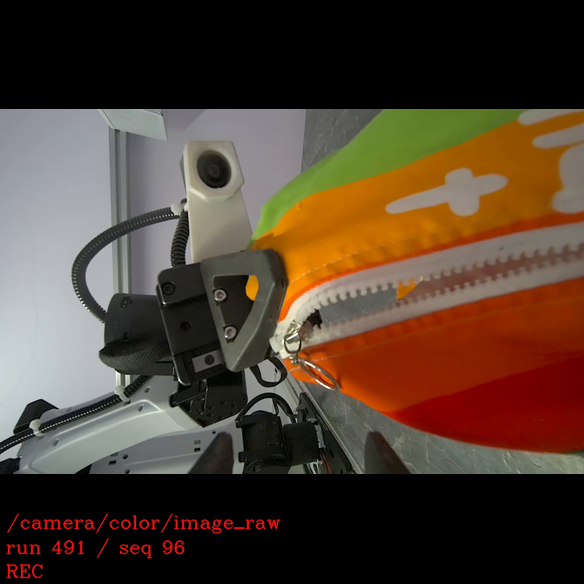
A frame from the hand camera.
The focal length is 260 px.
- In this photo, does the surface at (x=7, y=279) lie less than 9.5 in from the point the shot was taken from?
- No.
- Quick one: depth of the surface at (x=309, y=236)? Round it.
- 4 in.
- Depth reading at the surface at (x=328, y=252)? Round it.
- 4 in.
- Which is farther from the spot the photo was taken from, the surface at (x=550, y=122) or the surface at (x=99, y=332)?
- The surface at (x=99, y=332).
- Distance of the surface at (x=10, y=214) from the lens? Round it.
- 21 in.
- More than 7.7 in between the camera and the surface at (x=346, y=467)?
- Yes.
